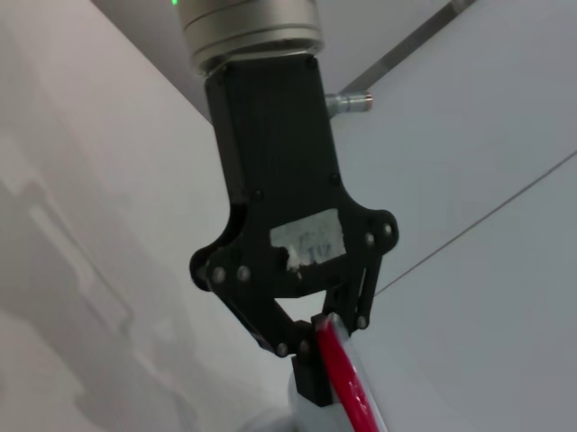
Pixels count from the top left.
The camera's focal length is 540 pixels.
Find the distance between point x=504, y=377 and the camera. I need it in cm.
Approximately 53.5 centimetres.

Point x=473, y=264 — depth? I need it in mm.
Estimated at 624 millimetres.

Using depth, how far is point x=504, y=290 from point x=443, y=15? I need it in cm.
Straight line: 49.2 centimetres.

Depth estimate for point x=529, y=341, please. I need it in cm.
54.1 centimetres.

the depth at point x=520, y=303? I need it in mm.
That's 568 millimetres.

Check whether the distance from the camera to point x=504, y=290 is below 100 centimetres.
Yes.

